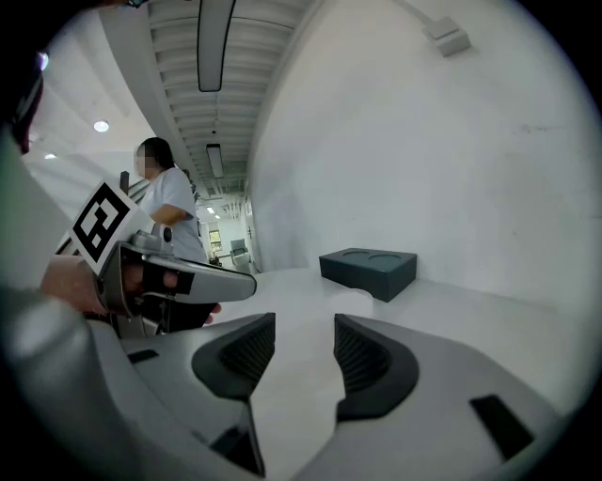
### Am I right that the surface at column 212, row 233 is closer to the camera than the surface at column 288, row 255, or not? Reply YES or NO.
NO

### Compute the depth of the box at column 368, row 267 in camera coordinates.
1.0ft

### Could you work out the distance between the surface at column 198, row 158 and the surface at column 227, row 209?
4.8ft

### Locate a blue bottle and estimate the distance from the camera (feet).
The camera can't see the blue bottle from here.

